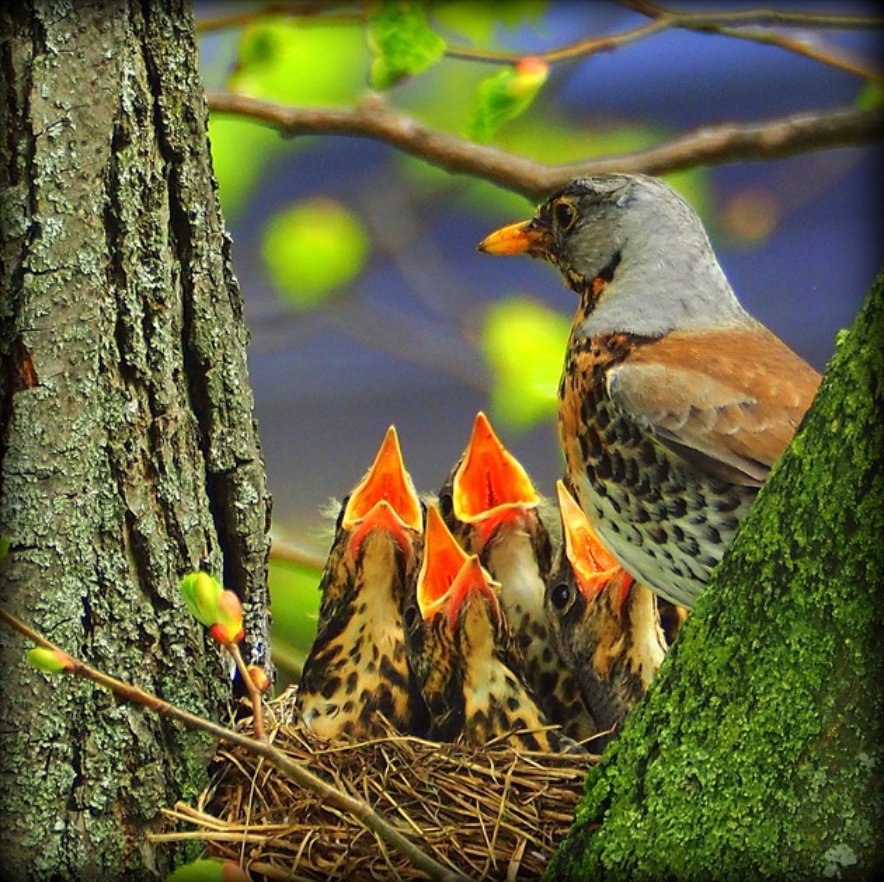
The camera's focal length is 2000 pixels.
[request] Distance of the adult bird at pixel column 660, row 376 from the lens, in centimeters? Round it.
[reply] 54 centimeters
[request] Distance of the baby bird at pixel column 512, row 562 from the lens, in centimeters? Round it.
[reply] 60 centimeters
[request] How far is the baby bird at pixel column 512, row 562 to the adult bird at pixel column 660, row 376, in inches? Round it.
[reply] 4 inches
